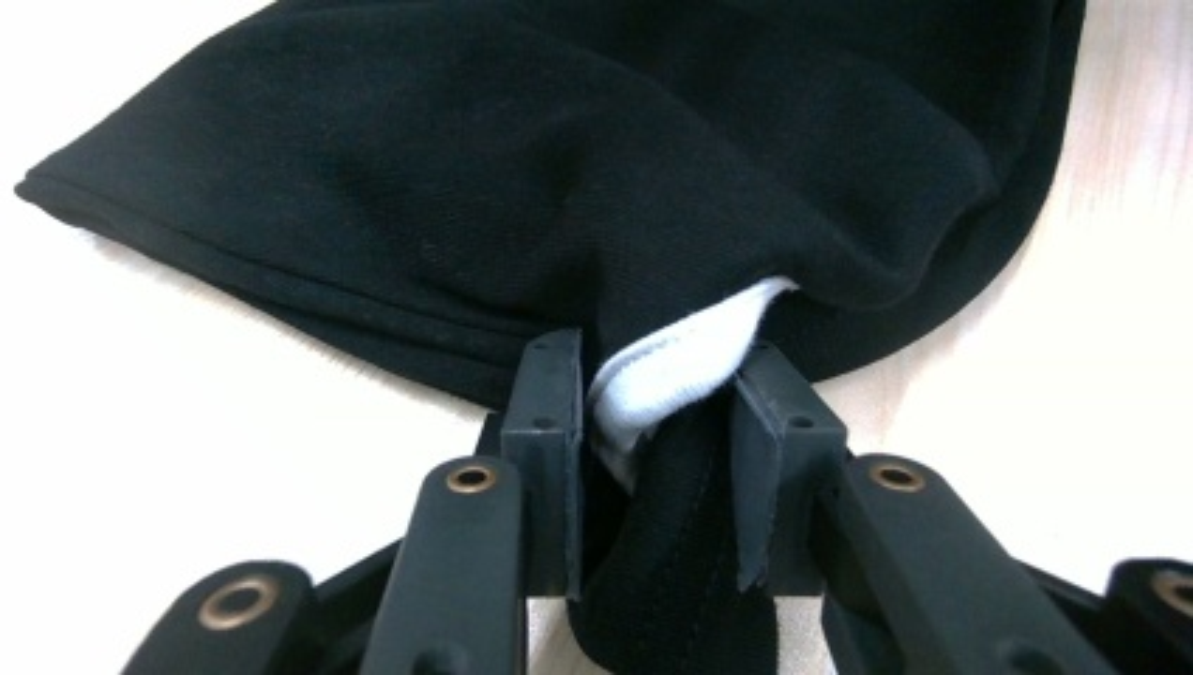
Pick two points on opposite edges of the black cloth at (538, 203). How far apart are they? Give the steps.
True span ≈ 23.8 cm
Edge pixels: (37, 203), (1039, 203)
Span in pixels = 1039 - 37 = 1002 px
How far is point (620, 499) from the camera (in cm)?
9.6
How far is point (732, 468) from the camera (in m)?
0.093
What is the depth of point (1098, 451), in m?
0.129
